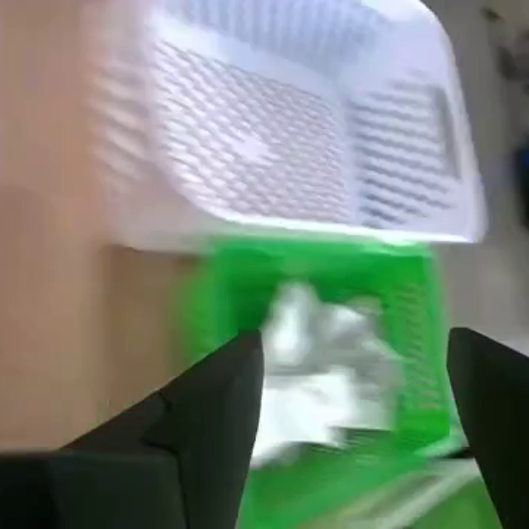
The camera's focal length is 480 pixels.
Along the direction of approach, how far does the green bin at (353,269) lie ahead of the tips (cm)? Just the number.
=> 16.0
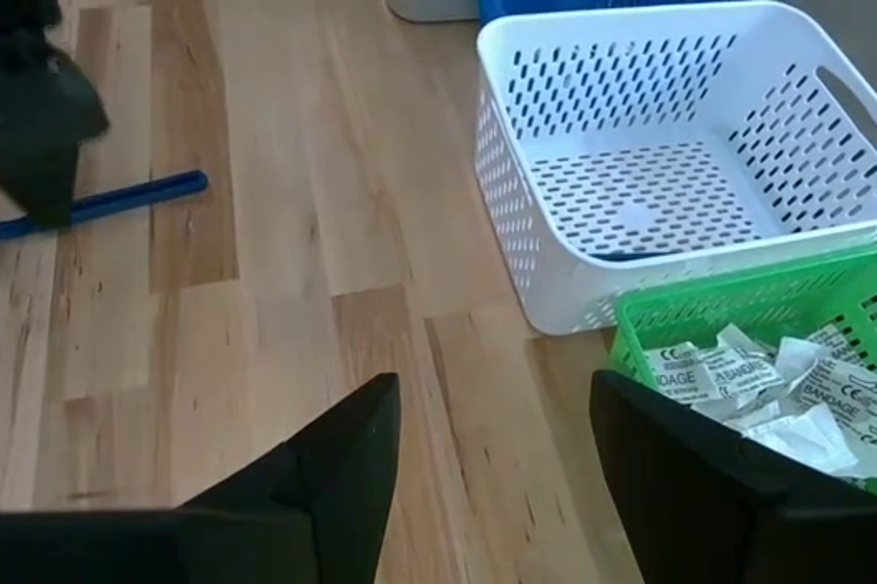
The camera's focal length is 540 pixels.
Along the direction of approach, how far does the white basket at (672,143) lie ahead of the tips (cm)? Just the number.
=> 27.2
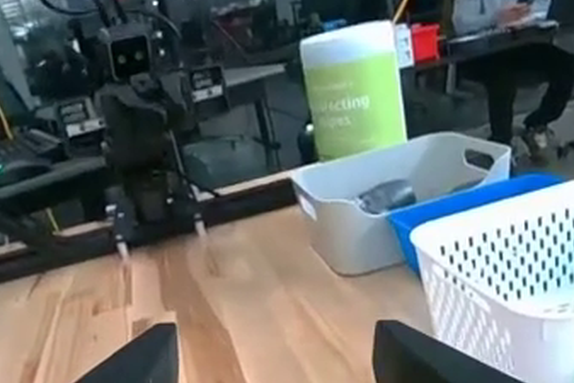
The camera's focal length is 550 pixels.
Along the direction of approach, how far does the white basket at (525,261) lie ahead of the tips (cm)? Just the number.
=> 28.2
